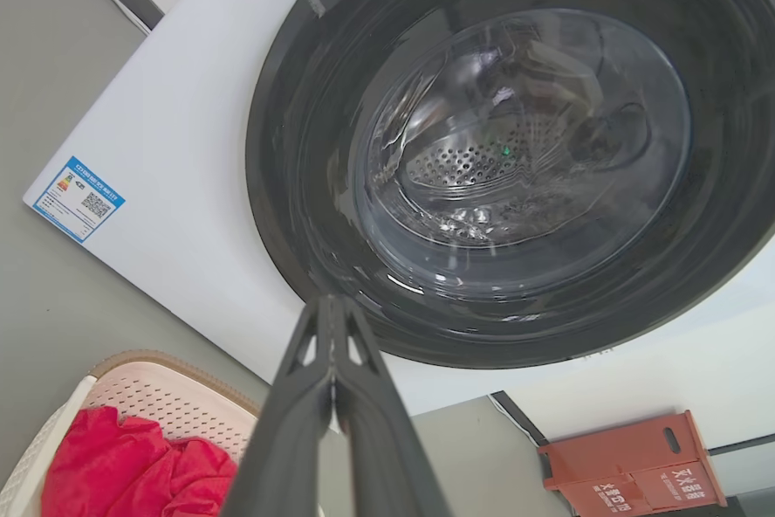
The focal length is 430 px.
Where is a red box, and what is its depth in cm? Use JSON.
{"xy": [631, 471], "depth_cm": 126.2}
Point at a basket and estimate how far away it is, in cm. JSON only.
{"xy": [142, 382], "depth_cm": 44.7}
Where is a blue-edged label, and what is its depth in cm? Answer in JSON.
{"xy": [77, 203], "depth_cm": 50.1}
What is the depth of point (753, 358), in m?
1.12
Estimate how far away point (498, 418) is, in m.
1.31
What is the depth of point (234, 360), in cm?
67.1
